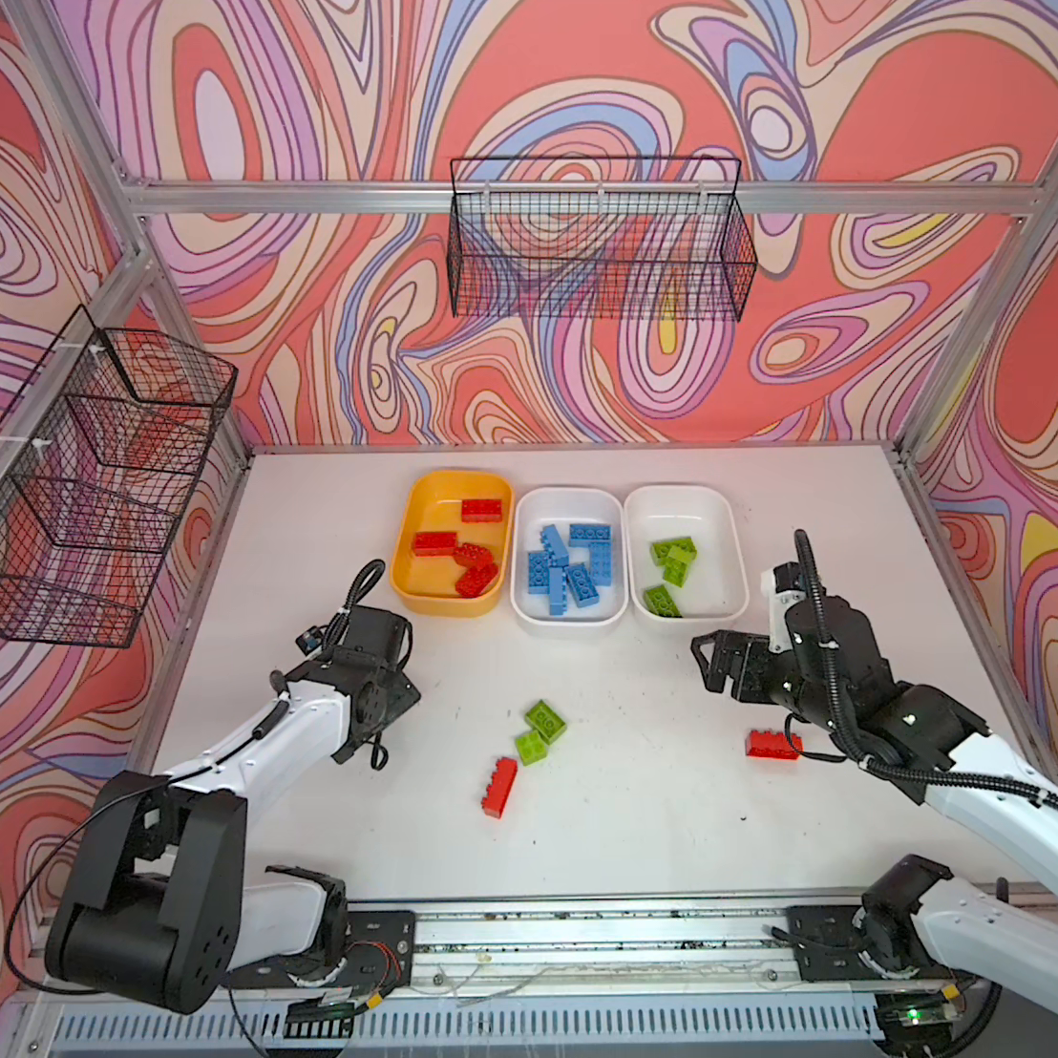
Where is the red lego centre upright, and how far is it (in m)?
(470, 511), 1.119 m
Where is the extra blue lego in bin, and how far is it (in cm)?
(603, 555), 107.8 cm
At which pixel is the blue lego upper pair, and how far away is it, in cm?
(555, 545), 107.8 cm
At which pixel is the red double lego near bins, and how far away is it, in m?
(426, 544), 1.082 m
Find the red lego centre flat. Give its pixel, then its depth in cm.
(478, 570), 103.5 cm
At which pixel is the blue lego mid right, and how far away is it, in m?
(579, 535), 1.088 m
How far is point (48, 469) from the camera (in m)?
0.752
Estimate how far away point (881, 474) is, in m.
1.232
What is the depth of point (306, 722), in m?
0.579
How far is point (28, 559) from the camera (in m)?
0.725
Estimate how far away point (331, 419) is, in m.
1.243
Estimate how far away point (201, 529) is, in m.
1.162
